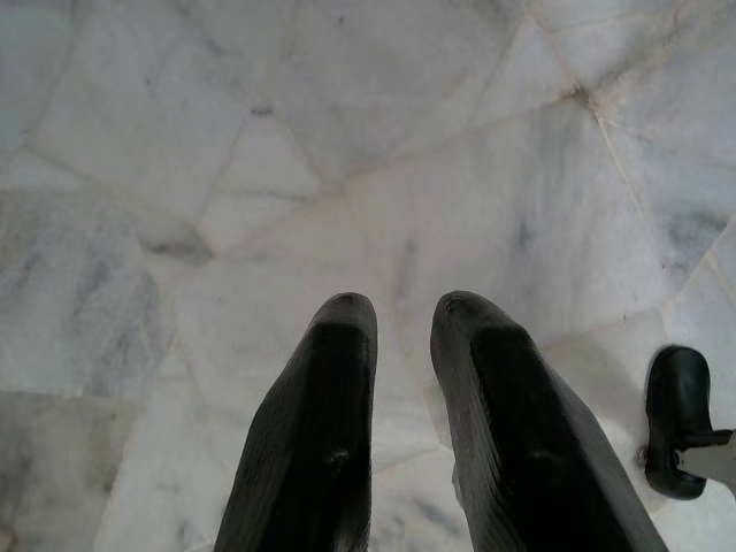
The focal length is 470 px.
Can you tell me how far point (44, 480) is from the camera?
0.768m

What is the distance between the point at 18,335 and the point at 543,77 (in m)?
0.927

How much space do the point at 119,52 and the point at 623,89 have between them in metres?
0.822

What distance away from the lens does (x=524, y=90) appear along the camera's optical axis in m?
0.678

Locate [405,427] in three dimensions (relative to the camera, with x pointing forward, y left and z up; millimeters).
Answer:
(681, -49, -222)

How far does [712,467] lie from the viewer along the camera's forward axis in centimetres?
55.6

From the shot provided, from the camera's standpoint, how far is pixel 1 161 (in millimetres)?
828

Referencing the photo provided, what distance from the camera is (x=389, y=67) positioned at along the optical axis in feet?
2.307

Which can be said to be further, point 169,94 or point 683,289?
point 169,94

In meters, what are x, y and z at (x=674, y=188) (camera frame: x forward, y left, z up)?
(0.649, -0.424, 0.121)

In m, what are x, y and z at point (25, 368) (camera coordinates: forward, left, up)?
(0.771, 0.573, -0.156)

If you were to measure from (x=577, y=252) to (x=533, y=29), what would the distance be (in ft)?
1.095

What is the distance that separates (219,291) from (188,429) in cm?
22.1

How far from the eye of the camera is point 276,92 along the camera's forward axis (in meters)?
0.724

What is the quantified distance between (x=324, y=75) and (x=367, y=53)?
0.238ft

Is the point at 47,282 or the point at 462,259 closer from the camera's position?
the point at 462,259

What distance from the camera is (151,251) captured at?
2.435ft

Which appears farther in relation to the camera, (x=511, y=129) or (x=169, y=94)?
(x=169, y=94)

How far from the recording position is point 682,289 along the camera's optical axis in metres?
0.642

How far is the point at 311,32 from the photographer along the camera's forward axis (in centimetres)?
72.2

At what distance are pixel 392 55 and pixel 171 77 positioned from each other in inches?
14.50
